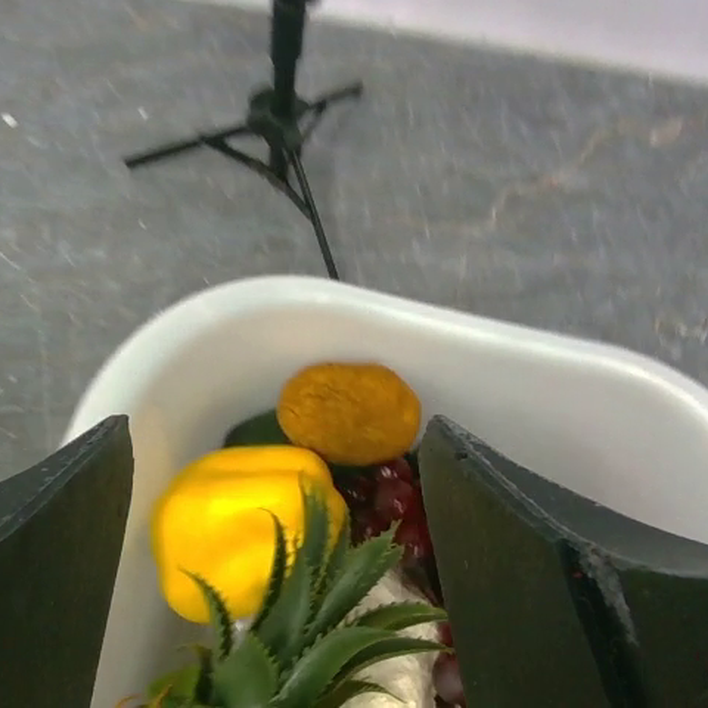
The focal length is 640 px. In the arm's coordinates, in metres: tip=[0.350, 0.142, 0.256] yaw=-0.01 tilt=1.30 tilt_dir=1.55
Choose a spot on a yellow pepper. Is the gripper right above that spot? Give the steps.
Yellow pepper: pixel (241, 483)
Where the gripper would land: (266, 518)
Error right in the picture ≈ -0.012 m
Error up in the picture ≈ 0.017 m
Picture right, in the arm's axes = (cos(yaw), sin(yaw)) = (cos(-0.01), sin(-0.01)) = (1.000, -0.010)
Picture up, in the arm's axes = (-sin(yaw), cos(yaw)) = (0.010, 1.000)
Move = error right × picture right + error up × picture up = -0.012 × (1.000, -0.010) + 0.017 × (0.010, 1.000) = (-0.012, 0.017) m
New position = tip + move = (0.350, 0.142) + (-0.012, 0.017) = (0.338, 0.159) m
Distance to move = √((-0.012)² + 0.017²) = 0.021 m
Lined up (within 0.02 m)? 0.021 ≥ 0.02, so no
